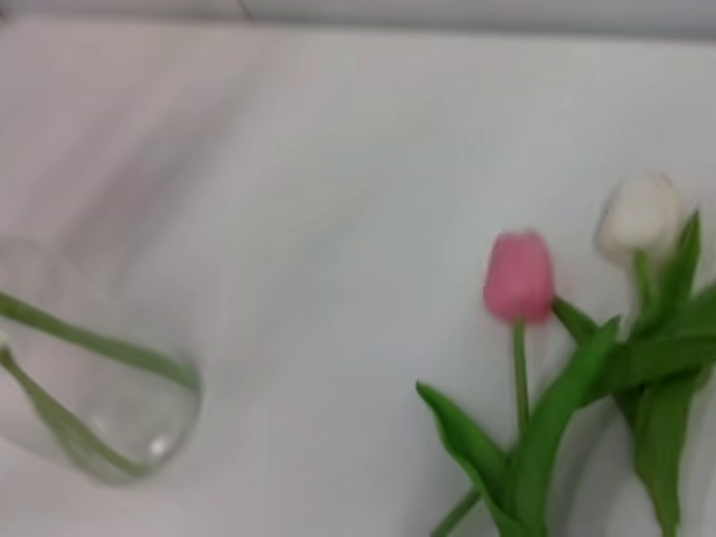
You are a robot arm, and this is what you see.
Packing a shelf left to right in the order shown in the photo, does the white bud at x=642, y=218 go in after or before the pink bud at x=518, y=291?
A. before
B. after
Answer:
B.
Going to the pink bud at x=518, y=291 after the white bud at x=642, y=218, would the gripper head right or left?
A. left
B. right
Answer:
A.
